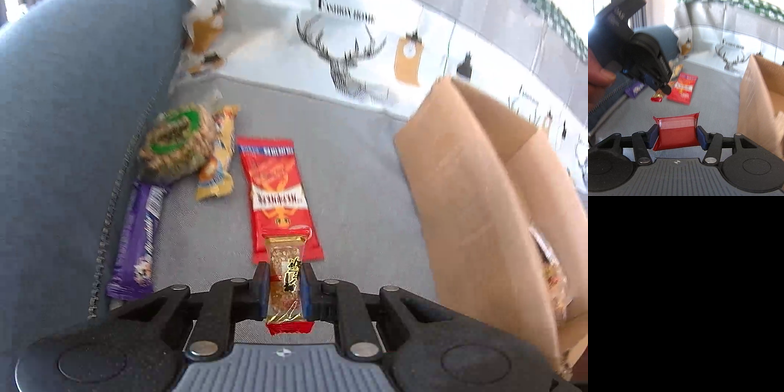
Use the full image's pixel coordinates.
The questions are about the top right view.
Q: Does the gap between the lens and the red snack packet at (677,133) exceed 10 inches? True or false?
A: false
Q: If I'm looking through this camera, how far away is the surface at (687,165)?
A: 2.1 inches from the camera.
Q: I'd like the distance from the camera to the surface at (731,116).
A: It's about 10.6 inches away.
Q: Which lies at a shorter distance from the camera: the surface at (663,124) or the surface at (597,50)?
A: The surface at (597,50), it seems.
Q: Calculate the distance from the surface at (686,133) to the red snack packet at (677,133).
A: About 0.4 inches apart.
Q: I'm trying to tell which is farther from the camera, the surface at (743,117) or the surface at (738,146).
A: The more distant is the surface at (743,117).
Q: Estimate the distance that separates the surface at (687,165) and the surface at (663,124).
A: Around 3.3 inches, point to point.
